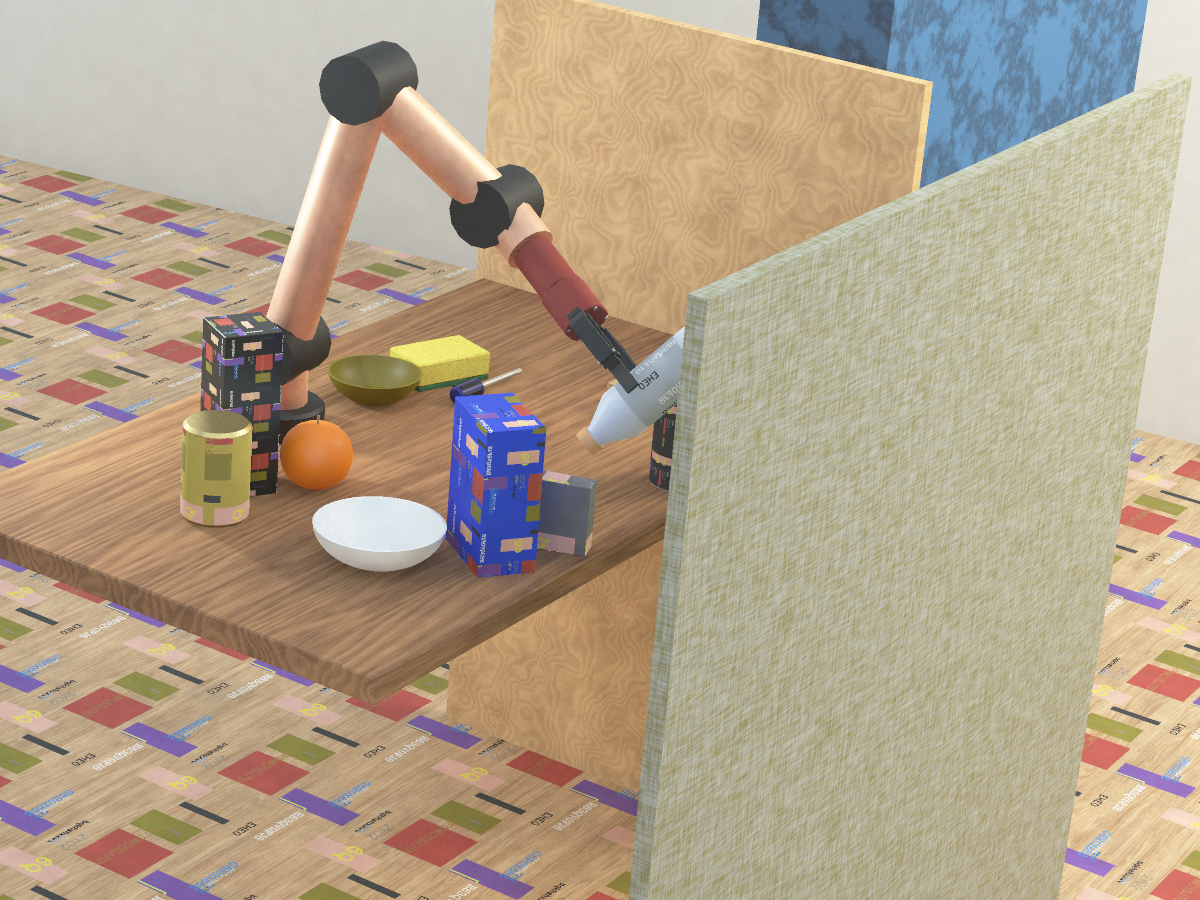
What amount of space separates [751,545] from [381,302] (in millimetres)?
3203

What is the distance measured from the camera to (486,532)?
10.102 ft

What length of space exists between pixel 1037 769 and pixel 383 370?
3.061ft

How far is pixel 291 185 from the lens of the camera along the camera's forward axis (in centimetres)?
620.9

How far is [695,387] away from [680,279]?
1271 mm

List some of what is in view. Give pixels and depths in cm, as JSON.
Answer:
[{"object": "bowl", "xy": [374, 378], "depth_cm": 357.6}, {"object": "box", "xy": [495, 484], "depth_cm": 306.1}]

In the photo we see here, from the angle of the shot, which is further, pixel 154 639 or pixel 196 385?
pixel 196 385

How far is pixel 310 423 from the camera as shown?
325.9cm

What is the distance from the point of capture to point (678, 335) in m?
3.178

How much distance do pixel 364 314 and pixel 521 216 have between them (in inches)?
99.29

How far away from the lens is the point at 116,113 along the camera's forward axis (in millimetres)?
6352

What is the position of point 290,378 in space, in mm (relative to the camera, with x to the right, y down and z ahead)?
(-355, -82, 3362)

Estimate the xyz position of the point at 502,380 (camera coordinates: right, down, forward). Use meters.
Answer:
(-0.120, -0.085, 3.605)

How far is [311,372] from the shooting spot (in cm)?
360.6

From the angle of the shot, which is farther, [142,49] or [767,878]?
[142,49]

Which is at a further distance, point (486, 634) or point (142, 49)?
point (142, 49)

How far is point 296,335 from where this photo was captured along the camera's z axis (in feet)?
11.006

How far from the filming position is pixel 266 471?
127.60 inches
